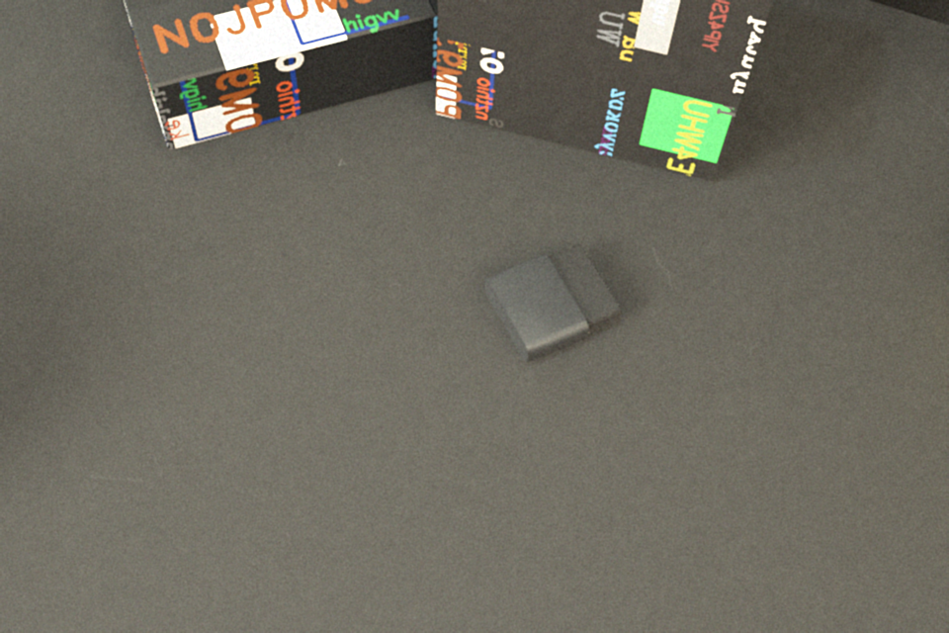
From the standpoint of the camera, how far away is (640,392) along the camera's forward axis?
1.194 feet

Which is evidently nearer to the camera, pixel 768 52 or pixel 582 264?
pixel 582 264

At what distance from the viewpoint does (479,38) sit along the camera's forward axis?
1.222 ft

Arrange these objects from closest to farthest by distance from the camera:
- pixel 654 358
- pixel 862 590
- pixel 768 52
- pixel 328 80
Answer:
pixel 862 590 < pixel 654 358 < pixel 328 80 < pixel 768 52

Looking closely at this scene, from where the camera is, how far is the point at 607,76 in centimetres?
37.2

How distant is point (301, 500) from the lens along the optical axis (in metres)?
0.345

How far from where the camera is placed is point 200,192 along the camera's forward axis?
391 mm

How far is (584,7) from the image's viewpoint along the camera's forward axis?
0.351m

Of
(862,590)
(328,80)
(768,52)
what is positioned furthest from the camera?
(768,52)

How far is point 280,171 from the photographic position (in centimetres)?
39.6

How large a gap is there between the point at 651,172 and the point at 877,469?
10.9cm

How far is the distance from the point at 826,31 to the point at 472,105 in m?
0.122

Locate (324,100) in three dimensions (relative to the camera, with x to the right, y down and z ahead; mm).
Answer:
(-45, -65, 404)

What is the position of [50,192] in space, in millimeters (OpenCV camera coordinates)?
(-124, -36, 389)

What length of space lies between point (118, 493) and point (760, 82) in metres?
0.230

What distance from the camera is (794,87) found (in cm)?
41.8

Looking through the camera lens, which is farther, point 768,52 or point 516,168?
point 768,52

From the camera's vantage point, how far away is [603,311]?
1.205ft

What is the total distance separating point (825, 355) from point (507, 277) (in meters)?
0.091

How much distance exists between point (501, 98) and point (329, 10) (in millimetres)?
56

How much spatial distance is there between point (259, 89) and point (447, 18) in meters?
0.061

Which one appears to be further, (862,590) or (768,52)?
(768,52)

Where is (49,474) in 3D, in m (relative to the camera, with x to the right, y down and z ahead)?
(-0.110, 0.041, 0.346)
